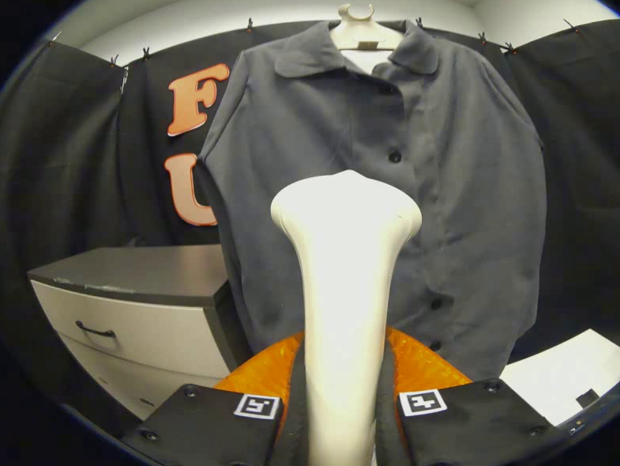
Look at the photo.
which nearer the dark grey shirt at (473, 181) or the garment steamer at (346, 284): The garment steamer
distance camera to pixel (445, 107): 25.6 cm
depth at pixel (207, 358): 29.3 cm
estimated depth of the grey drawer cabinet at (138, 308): 28.1 cm
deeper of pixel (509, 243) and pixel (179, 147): Pixel (179, 147)
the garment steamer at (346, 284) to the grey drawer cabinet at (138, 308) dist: 31.5 cm
